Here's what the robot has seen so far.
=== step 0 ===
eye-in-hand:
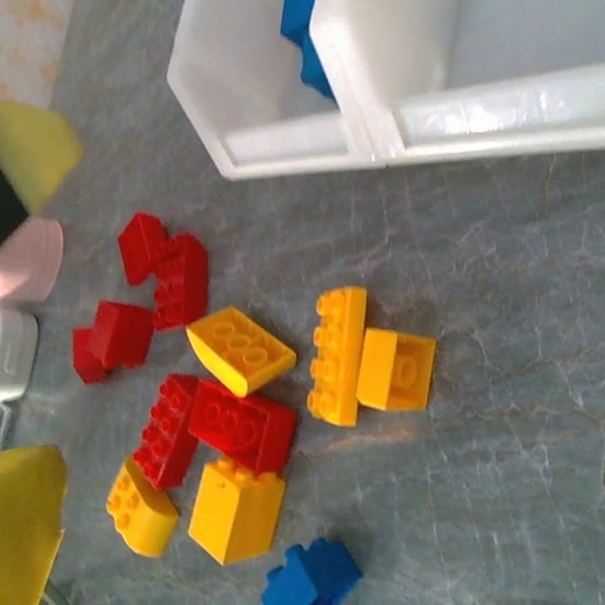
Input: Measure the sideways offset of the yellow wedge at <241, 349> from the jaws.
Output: 5.2 cm left
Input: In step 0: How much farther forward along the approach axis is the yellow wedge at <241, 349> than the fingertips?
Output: 17.5 cm
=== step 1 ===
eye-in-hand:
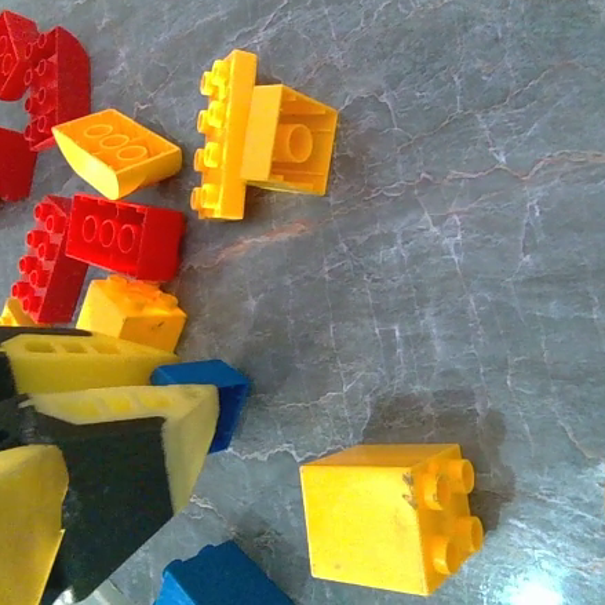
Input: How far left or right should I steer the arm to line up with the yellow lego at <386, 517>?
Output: 1.3 cm right
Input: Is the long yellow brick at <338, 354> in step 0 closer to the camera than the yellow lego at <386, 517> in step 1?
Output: No
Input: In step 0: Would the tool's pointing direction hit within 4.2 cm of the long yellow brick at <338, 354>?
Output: No
